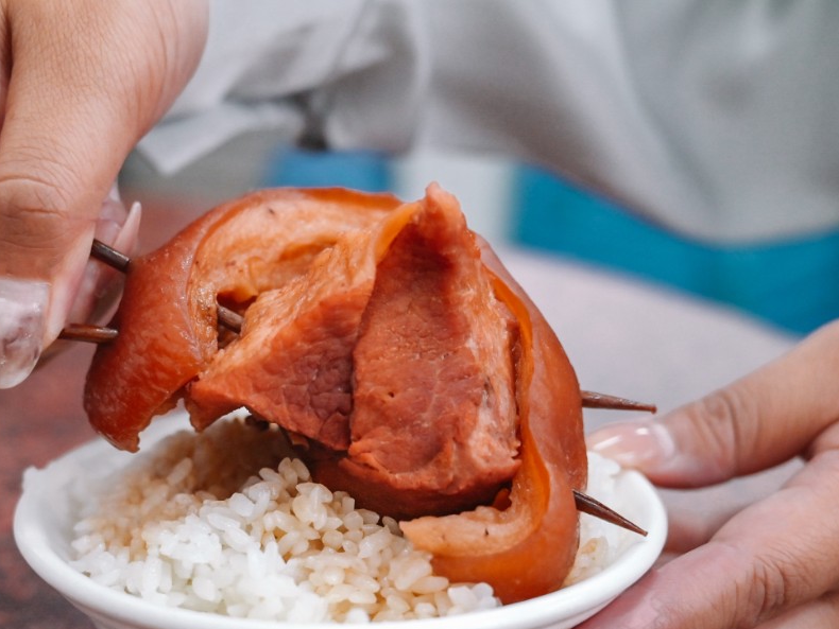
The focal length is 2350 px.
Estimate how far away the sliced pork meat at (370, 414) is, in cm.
52.9
